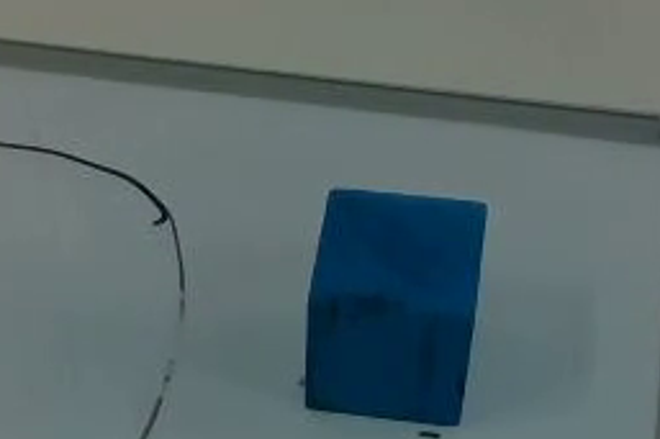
Query: What does the blue cube seen at column 399, row 258 measure across?
[a] 4.8cm [b] 7.8cm [c] 2.9cm
Result: a
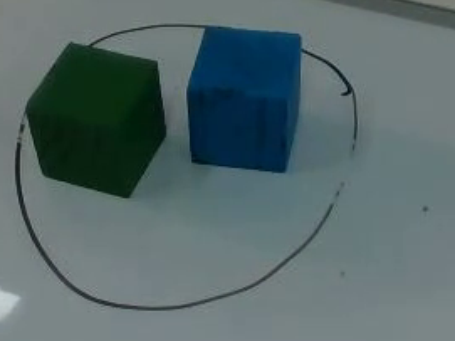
Query: What does the green cube seen at column 96, row 120 measure across?
[a] 7.2cm [b] 12.7cm [c] 22.3cm [d] 39.2cm
Result: a
